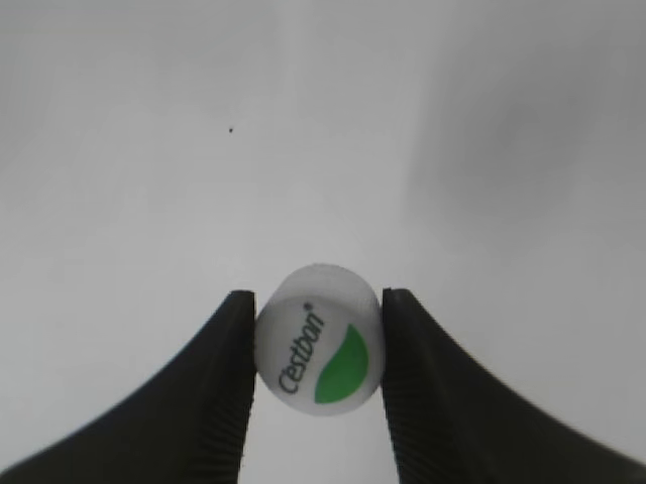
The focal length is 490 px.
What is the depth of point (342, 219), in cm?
17.6
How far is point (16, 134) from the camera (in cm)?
16.7
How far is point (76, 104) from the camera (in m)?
0.164
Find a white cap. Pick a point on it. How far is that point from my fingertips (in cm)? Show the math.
Where the fingertips would meet: pixel (320, 327), depth ≈ 12.1 cm
White cap: pixel (319, 353), depth ≈ 10.9 cm
Forward = object depth - fingertip depth = 10.9 - 12.1 = -1.2 cm
Right of the fingertips ≈ 0.0 cm
Down from the fingertips ≈ 0.3 cm
Straight-line distance = sqrt(forward^2 + right^2 + down^2) = sqrt((-1.2)^2 + 0.0^2 + 0.3^2) = 1.2 cm
